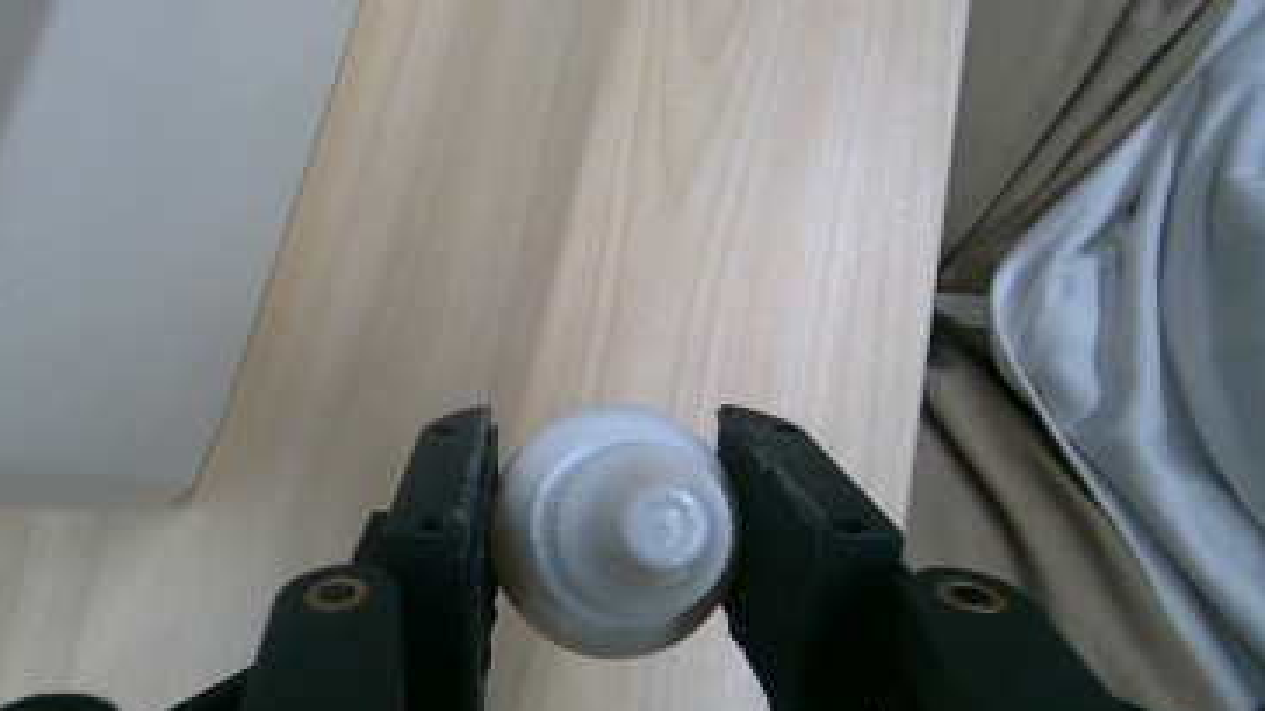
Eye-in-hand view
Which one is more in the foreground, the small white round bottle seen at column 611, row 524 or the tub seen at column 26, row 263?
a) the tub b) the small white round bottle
b
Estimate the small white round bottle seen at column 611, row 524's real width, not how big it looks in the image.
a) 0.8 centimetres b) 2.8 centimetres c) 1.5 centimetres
b
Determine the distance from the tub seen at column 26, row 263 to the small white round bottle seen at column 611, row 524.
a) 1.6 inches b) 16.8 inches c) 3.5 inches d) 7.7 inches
c
